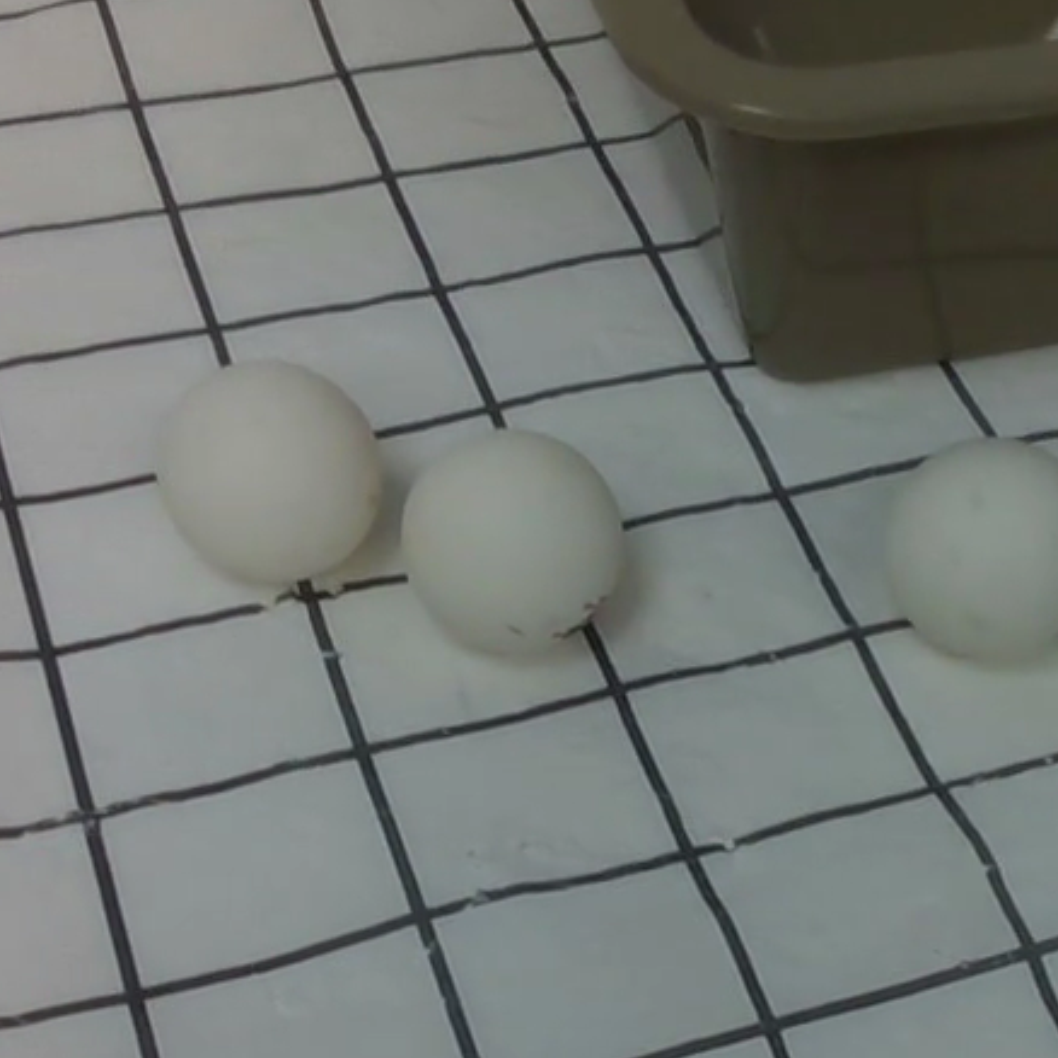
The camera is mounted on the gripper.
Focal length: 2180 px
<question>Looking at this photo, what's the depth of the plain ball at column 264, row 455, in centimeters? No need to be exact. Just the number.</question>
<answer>40</answer>
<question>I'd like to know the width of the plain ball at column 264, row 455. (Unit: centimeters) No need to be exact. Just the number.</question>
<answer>4</answer>
